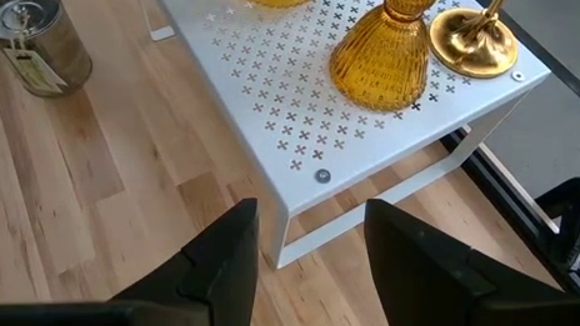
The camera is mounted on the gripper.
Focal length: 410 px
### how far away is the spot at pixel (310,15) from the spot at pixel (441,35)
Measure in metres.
0.099 metres

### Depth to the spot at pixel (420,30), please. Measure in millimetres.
246 millimetres

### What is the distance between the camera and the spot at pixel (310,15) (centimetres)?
31.0 centimetres

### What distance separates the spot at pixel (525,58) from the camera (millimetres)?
307 millimetres

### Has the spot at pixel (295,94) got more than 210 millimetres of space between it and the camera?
Yes

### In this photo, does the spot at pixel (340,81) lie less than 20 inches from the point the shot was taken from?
Yes

